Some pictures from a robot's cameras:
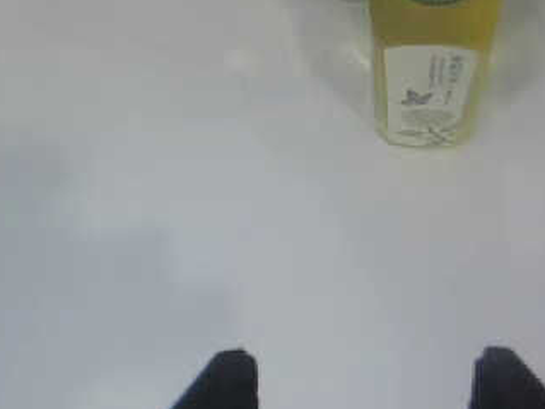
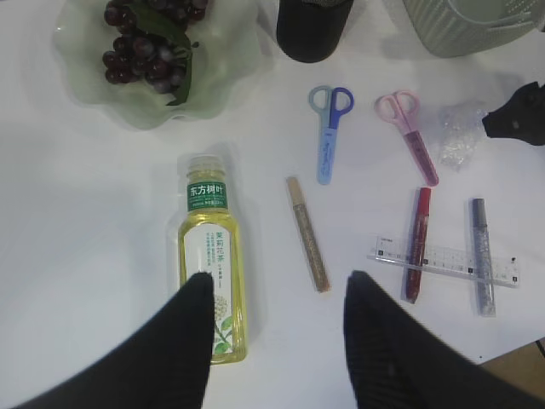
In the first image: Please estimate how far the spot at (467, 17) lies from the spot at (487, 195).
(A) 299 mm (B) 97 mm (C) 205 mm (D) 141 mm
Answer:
(D) 141 mm
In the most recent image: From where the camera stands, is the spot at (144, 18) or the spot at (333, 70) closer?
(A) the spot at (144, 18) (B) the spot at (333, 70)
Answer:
(A) the spot at (144, 18)
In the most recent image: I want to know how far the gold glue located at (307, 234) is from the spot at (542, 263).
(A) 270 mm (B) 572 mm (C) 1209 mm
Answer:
(A) 270 mm
